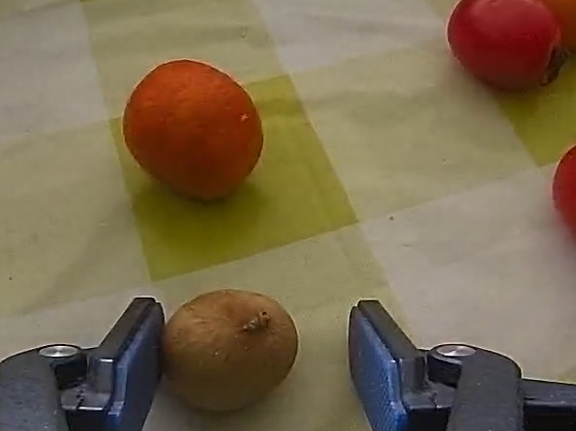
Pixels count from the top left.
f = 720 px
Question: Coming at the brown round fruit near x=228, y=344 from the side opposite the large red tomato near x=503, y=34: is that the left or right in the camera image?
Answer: left

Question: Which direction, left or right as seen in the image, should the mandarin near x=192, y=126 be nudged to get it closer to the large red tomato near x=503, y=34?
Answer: right

